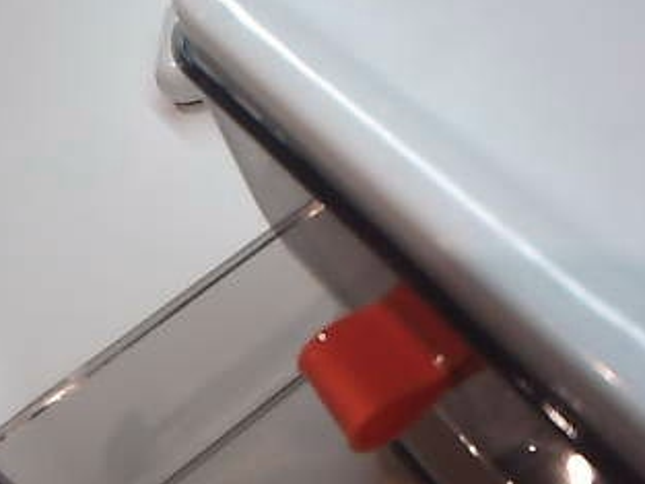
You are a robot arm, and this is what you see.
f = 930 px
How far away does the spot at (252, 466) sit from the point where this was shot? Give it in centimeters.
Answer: ~27 cm
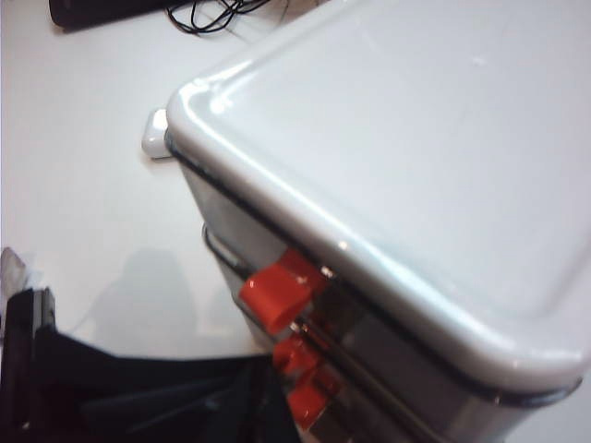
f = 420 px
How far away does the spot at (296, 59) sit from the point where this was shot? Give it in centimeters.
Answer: ~14 cm
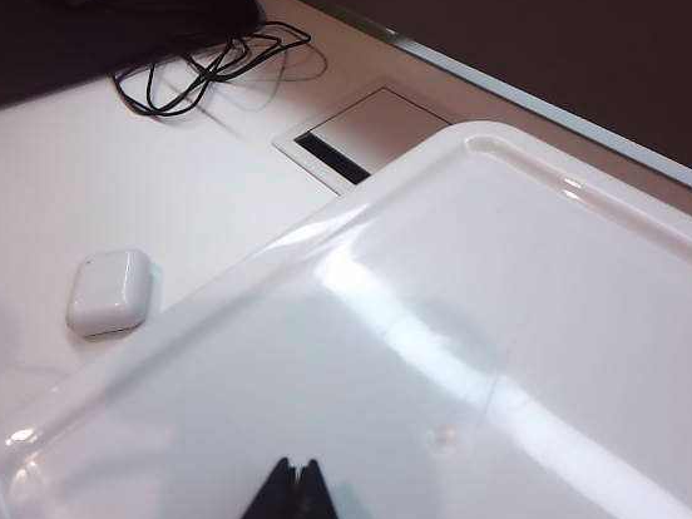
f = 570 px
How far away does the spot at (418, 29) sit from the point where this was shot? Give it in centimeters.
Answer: ~47 cm
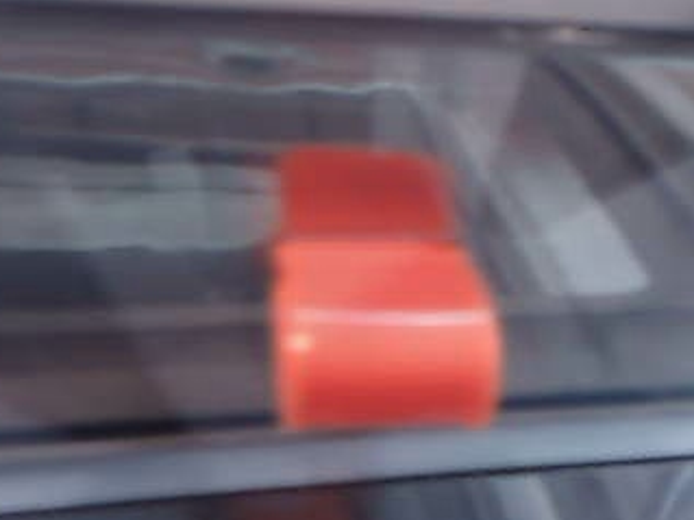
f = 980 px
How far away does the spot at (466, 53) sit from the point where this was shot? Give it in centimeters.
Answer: ~8 cm
